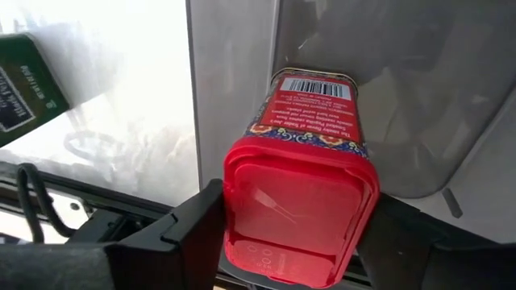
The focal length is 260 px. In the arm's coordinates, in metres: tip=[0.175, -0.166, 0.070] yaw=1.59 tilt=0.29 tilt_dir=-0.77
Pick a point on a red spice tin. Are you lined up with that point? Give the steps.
Red spice tin: at (302, 210)
Spot straight below the gripper: (284, 194)
Error right in the picture ≈ 0.008 m
Error up in the picture ≈ 0.016 m (measured in the arm's xy plane; from this camera angle, the point appears below the landing spot)
Picture right, in the arm's axes = (cos(yaw), sin(yaw)) = (cos(1.59), sin(1.59)) = (-0.019, 1.000)
Picture up, in the arm's axes = (-sin(yaw), cos(yaw)) = (-1.000, -0.019)
Move = error right × picture right + error up × picture up = 0.008 × (-0.019, 1.000) + 0.016 × (-1.000, -0.019) = (-0.016, 0.008) m
New position = tip + move = (0.175, -0.166) + (-0.016, 0.008) = (0.159, -0.158) m
Length of the move = √((-0.016)² + 0.008²) = 0.018 m
Lined up (within 0.02 m)? 0.018 < 0.02, so yes
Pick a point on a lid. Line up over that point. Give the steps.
Lid: at (232, 213)
Spot straight below the gripper: (284, 194)
Error right in the picture ≈ -0.014 m
Error up in the picture ≈ 0.010 m (measured in the arm's xy plane; from this camera angle, the point appears below the landing spot)
Picture right, in the arm's axes = (cos(yaw), sin(yaw)) = (cos(1.59), sin(1.59)) = (-0.019, 1.000)
Picture up, in the arm's axes = (-sin(yaw), cos(yaw)) = (-1.000, -0.019)
Move = error right × picture right + error up × picture up = -0.014 × (-0.019, 1.000) + 0.010 × (-1.000, -0.019) = (-0.010, -0.014) m
New position = tip + move = (0.175, -0.166) + (-0.010, -0.014) = (0.165, -0.180) m
Length of the move = √((-0.010)² + (-0.014)²) = 0.017 m
Lined up before the move (within 0.02 m)? 0.017 < 0.02, so yes
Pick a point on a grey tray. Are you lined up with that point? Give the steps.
Grey tray: at (451, 96)
Spot straight below the gripper: (284, 194)
Error right in the picture ≈ 0.084 m
Error up in the picture ≈ 0.021 m
Picture right, in the arm's axes = (cos(yaw), sin(yaw)) = (cos(1.59), sin(1.59)) = (-0.019, 1.000)
Picture up, in the arm's axes = (-sin(yaw), cos(yaw)) = (-1.000, -0.019)
Move = error right × picture right + error up × picture up = 0.084 × (-0.019, 1.000) + 0.021 × (-1.000, -0.019) = (-0.023, 0.084) m
New position = tip + move = (0.175, -0.166) + (-0.023, 0.084) = (0.152, -0.082) m
Length of the move = √((-0.023)² + 0.084²) = 0.087 m
Lined up (within 0.02 m)? 0.087 ≥ 0.02, so no
